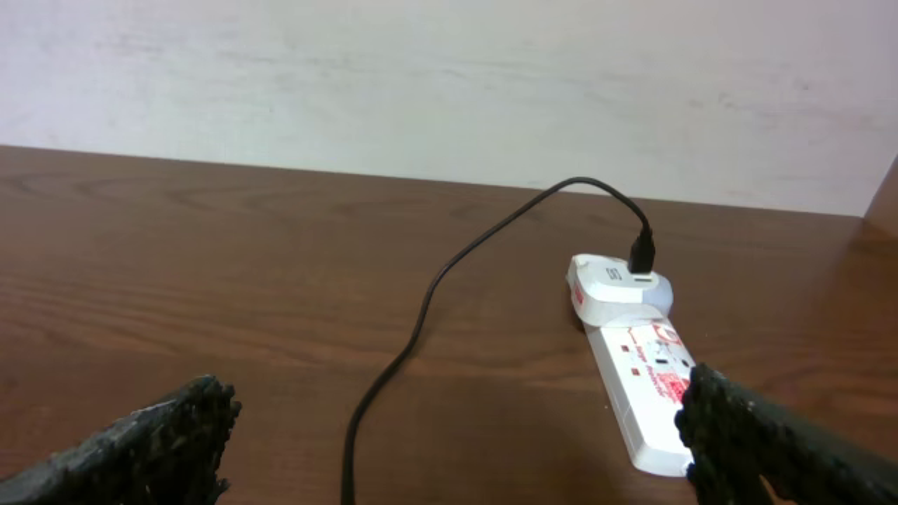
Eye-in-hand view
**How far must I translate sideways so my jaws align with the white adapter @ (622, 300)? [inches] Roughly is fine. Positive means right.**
+5

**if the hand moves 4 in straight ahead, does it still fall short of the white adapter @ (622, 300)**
yes

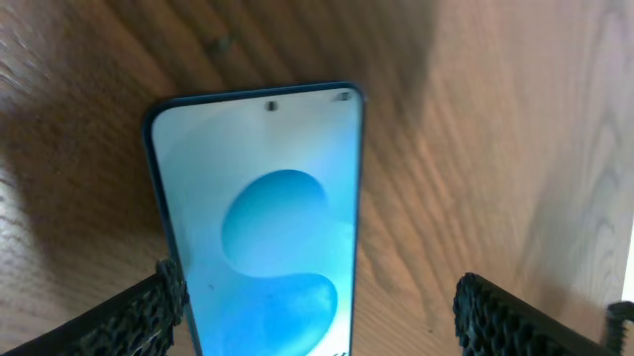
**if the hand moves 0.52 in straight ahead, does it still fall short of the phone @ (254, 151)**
yes

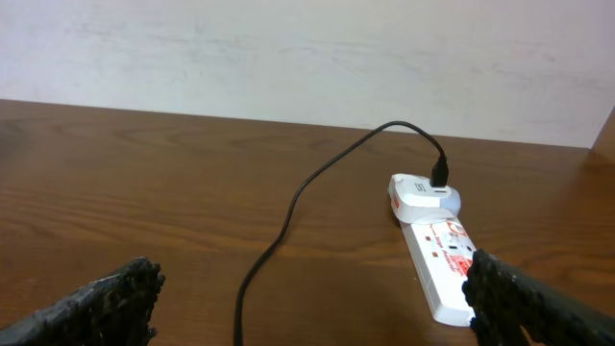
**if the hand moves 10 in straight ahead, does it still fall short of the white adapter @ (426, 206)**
no

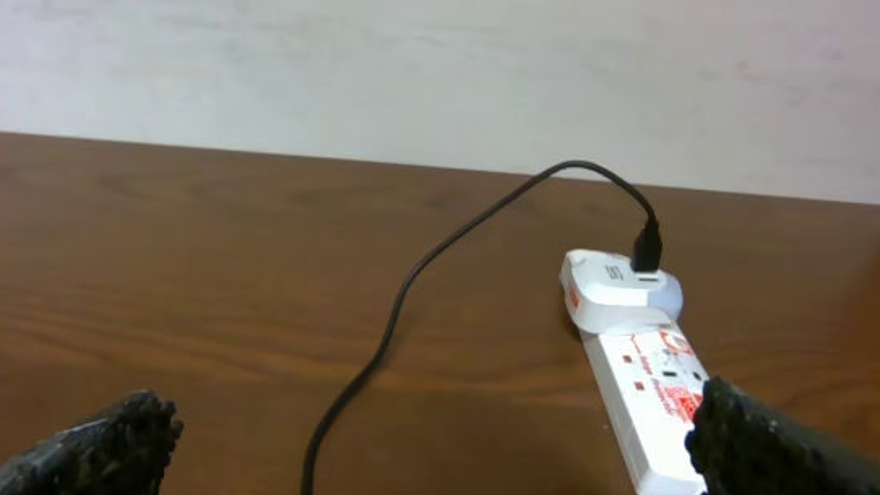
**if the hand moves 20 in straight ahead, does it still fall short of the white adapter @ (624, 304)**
no

